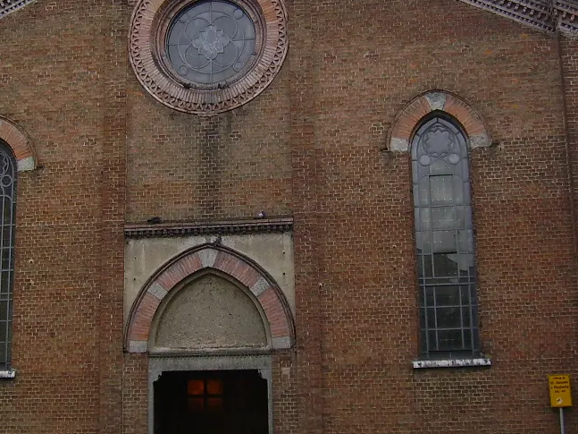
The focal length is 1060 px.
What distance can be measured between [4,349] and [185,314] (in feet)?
12.5

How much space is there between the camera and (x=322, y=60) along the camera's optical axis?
70.8 ft

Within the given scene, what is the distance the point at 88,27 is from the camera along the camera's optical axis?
73.9ft

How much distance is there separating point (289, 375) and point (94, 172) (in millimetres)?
5777

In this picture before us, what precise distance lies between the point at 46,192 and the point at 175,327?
12.9ft

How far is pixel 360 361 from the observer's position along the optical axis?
2038 centimetres

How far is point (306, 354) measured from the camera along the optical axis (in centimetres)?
2044

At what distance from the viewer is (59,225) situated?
71.2 ft

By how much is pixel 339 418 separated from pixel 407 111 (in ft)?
20.0

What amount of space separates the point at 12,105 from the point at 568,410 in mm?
12779

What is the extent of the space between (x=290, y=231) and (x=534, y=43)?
613cm

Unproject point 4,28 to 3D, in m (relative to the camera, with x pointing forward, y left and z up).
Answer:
(22.86, 6.21, 4.11)

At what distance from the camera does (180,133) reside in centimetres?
2166

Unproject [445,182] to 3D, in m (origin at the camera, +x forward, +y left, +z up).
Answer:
(21.01, -3.09, 0.68)

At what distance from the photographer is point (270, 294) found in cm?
2075

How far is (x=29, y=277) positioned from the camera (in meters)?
21.6

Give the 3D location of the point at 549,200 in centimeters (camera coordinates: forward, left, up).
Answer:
(2046, -501, 31)

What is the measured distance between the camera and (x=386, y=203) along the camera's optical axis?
20840mm
